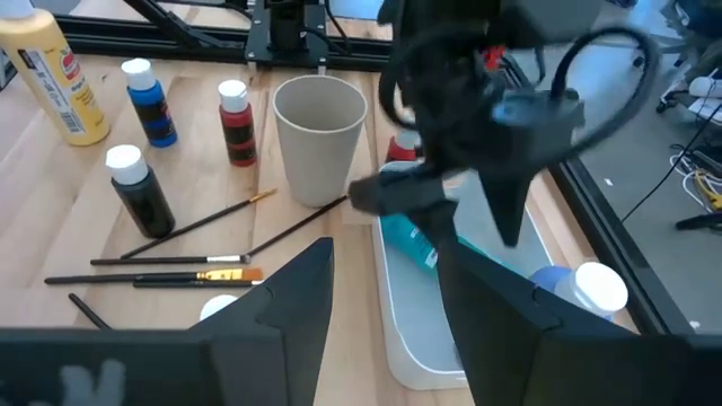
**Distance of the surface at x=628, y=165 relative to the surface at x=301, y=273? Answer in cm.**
Straight line: 234.5cm.

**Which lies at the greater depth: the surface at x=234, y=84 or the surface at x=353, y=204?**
I'd go with the surface at x=234, y=84.

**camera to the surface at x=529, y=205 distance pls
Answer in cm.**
Roughly 45.6cm from the viewpoint.

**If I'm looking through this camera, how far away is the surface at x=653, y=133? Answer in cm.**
I'd say 213.5cm.

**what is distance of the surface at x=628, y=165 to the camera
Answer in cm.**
Somewhere near 191.3cm.

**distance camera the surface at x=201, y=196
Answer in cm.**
The depth is 40.1cm.

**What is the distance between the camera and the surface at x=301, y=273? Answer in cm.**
It's 8.1cm away.

